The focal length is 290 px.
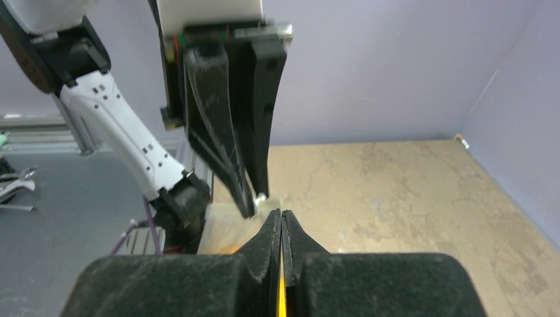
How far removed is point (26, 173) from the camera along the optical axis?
60.3 cm

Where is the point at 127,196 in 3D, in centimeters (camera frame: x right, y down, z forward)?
(-33.6, 7.2, 60.5)

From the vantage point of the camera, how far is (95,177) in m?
0.637

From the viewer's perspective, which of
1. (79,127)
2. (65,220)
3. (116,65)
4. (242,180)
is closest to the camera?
(242,180)

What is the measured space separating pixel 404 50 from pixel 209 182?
0.551m

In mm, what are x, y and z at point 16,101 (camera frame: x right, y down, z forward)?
(-655, -148, 689)

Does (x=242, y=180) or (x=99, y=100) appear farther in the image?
(x=99, y=100)

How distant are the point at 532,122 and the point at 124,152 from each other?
85.7 centimetres

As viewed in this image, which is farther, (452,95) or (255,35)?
(452,95)

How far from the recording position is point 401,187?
0.695m

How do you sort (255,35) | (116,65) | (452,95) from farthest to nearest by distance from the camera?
(452,95) > (116,65) > (255,35)

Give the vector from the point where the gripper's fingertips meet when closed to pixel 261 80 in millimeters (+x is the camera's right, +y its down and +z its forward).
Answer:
(-12, -76, 25)

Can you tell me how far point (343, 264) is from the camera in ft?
0.110

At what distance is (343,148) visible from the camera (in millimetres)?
788

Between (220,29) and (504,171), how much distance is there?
846mm

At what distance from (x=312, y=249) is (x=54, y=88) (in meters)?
0.438

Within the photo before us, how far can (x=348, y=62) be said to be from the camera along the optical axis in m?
0.680

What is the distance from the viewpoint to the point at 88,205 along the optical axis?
58.3 centimetres

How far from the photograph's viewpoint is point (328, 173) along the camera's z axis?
713 mm

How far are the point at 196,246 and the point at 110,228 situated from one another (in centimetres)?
17.3

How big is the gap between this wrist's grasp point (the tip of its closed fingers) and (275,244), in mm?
56

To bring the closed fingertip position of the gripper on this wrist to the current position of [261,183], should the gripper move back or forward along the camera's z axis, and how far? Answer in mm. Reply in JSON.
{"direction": "forward", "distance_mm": 60}

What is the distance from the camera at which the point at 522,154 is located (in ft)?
2.267

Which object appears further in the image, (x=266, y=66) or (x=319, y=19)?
(x=319, y=19)

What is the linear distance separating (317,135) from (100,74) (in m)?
0.548

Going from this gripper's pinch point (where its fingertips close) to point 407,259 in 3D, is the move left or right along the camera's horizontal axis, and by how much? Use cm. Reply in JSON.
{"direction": "right", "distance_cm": 1.6}

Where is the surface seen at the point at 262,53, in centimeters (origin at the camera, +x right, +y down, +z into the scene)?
(-1.3, -6.1, 16.0)
